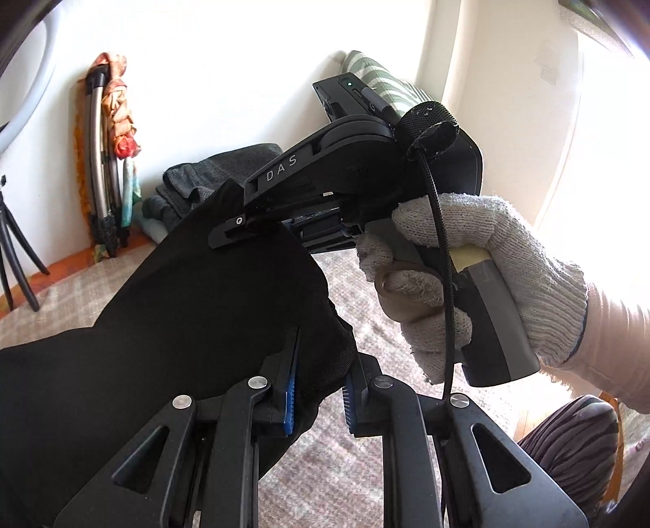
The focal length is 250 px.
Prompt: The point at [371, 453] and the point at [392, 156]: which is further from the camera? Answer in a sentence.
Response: Depth comparison of the point at [371, 453] and the point at [392, 156]: the farther is the point at [371, 453].

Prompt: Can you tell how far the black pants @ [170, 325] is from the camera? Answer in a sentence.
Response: From where the picture was taken, the black pants @ [170, 325] are about 6.1 in away.

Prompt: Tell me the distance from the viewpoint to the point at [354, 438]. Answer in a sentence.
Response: The range from the camera to the point at [354, 438] is 7.1 in.

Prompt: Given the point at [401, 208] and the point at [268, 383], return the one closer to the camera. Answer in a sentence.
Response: In the depth comparison of the point at [401, 208] and the point at [268, 383], the closer one is the point at [268, 383].

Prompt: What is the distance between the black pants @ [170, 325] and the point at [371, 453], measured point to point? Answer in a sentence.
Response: Between the black pants @ [170, 325] and the point at [371, 453], the distance is 7.7 in.

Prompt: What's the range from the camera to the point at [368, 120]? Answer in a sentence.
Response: The point at [368, 120] has a depth from the camera of 3.6 in.

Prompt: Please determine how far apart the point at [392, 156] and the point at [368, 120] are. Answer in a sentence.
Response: The vector from the point at [392, 156] to the point at [368, 120] has a length of 0.7 in.

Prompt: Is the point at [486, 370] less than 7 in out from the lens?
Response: Yes

